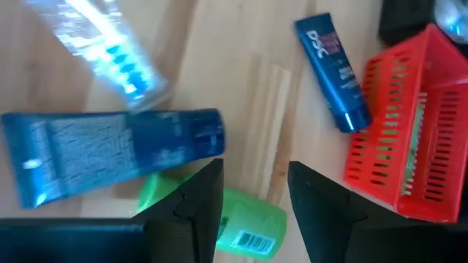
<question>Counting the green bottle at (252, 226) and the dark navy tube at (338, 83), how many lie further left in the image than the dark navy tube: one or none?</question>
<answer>one</answer>
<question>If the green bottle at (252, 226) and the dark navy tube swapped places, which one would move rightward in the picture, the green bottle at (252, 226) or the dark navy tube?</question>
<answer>the green bottle</answer>
